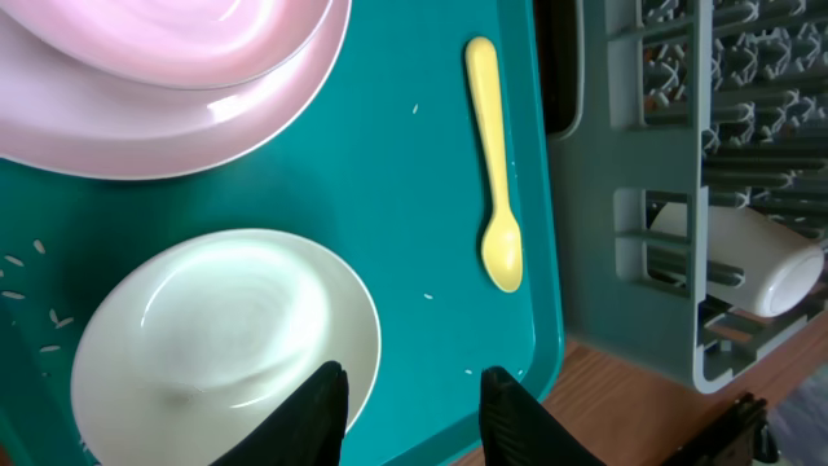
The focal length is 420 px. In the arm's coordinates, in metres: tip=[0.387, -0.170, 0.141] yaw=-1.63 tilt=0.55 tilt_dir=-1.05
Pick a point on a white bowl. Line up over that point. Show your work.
White bowl: pixel (221, 338)
Where the gripper would land: (291, 261)
Error right in the image ≈ -0.034 m
Error up in the image ≈ -0.039 m
Image right, in the arm's axes = (cos(yaw), sin(yaw)) = (cos(-1.63), sin(-1.63)) = (-0.059, -0.998)
Image up, in the arm's axes = (-sin(yaw), cos(yaw)) = (0.998, -0.059)
Move = error right × image right + error up × image up = -0.034 × (-0.059, -0.998) + (-0.039) × (0.998, -0.059) = (-0.037, 0.036) m
Target = tip + move = (0.387, -0.170) + (-0.037, 0.036) = (0.350, -0.134) m
Distance to move = √((-0.037)² + 0.036²) = 0.052 m
Lined up before moving (within 0.02 m)? 0.052 ≥ 0.02, so no
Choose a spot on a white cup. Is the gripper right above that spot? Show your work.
White cup: pixel (763, 264)
Where the gripper would land: (291, 261)
Error right in the image ≈ 0.276 m
Error up in the image ≈ -0.011 m
Image right, in the arm's axes = (cos(yaw), sin(yaw)) = (cos(-1.63), sin(-1.63)) = (-0.059, -0.998)
Image up, in the arm's axes = (-sin(yaw), cos(yaw)) = (0.998, -0.059)
Move = error right × image right + error up × image up = 0.276 × (-0.059, -0.998) + (-0.011) × (0.998, -0.059) = (-0.027, -0.275) m
Target = tip + move = (0.387, -0.170) + (-0.027, -0.275) = (0.360, -0.445) m
Distance to move = √((-0.027)² + (-0.275)²) = 0.276 m
Lined up (within 0.02 m)? 0.276 ≥ 0.02, so no
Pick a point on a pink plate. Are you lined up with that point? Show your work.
Pink plate: pixel (154, 117)
Where the gripper would land: (291, 261)
Error right in the image ≈ -0.055 m
Error up in the image ≈ 0.069 m
Image right, in the arm's axes = (cos(yaw), sin(yaw)) = (cos(-1.63), sin(-1.63)) = (-0.059, -0.998)
Image up, in the arm's axes = (-sin(yaw), cos(yaw)) = (0.998, -0.059)
Move = error right × image right + error up × image up = -0.055 × (-0.059, -0.998) + 0.069 × (0.998, -0.059) = (0.072, 0.051) m
Target = tip + move = (0.387, -0.170) + (0.072, 0.051) = (0.459, -0.119) m
Distance to move = √(0.072² + 0.051²) = 0.088 m
Lined up (within 0.02 m)? 0.088 ≥ 0.02, so no
